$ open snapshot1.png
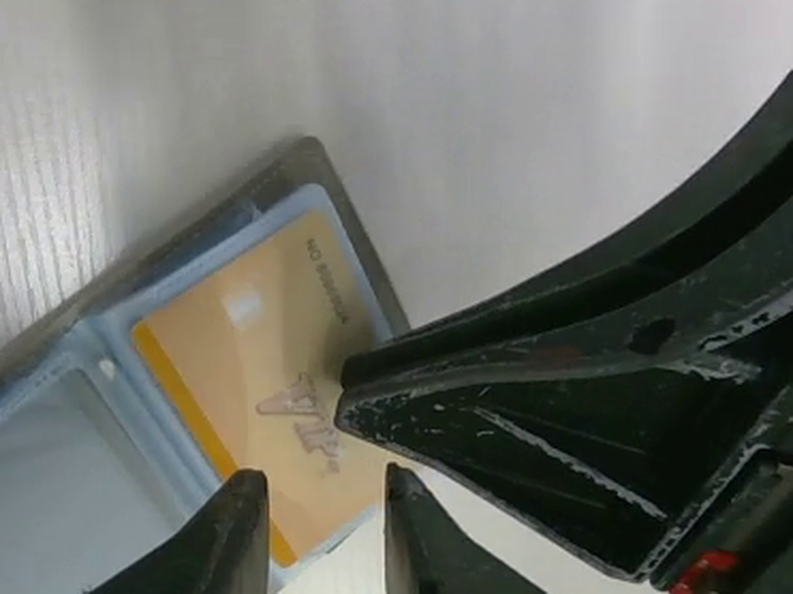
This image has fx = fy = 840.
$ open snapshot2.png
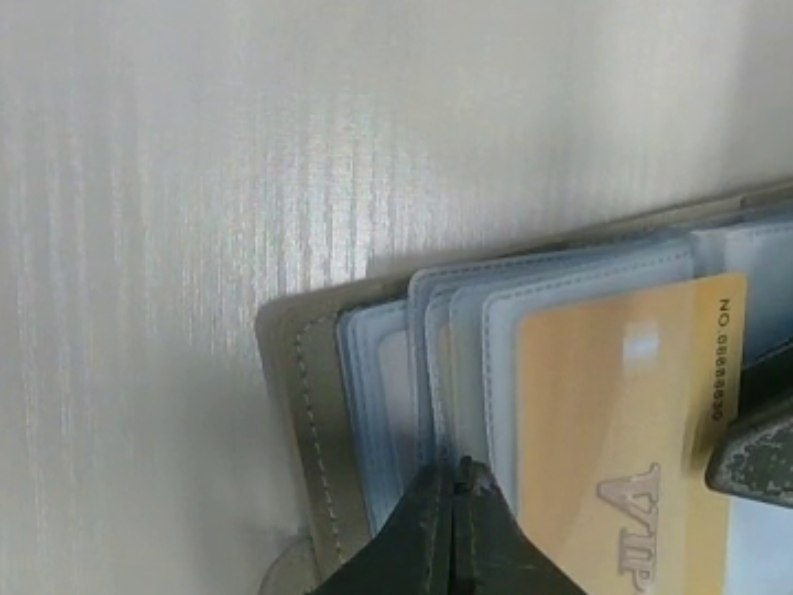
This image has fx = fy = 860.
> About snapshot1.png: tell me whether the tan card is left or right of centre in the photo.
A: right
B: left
B
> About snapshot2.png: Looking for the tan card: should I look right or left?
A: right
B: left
A
